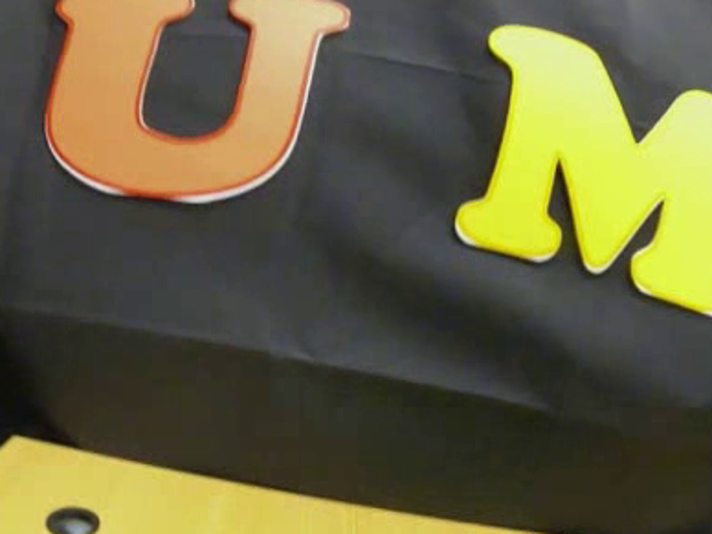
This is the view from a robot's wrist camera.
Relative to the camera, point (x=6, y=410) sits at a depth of 56.9 cm.
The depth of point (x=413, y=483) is 60.4 cm.
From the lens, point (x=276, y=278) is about 57.1 cm away.
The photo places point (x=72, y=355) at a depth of 55.8 cm.
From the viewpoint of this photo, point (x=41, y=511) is 45.2 cm away.
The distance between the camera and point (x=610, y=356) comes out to 59.5 cm.
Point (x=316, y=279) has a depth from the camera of 57.5 cm.
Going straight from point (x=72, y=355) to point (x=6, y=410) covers 12.9 cm.
